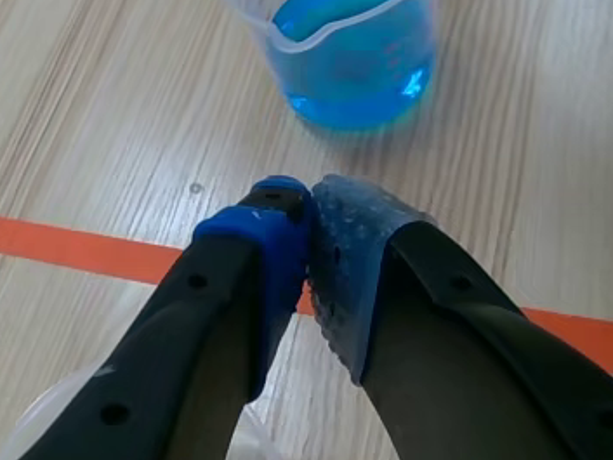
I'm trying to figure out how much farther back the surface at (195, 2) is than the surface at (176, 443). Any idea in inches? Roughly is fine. ~13 inches
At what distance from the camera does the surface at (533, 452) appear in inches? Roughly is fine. ~3 inches
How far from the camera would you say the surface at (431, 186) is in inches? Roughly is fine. ~12 inches
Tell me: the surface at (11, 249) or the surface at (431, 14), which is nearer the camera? The surface at (431, 14)
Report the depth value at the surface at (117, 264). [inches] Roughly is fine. ~13 inches
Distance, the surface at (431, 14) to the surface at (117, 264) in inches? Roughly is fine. ~7 inches
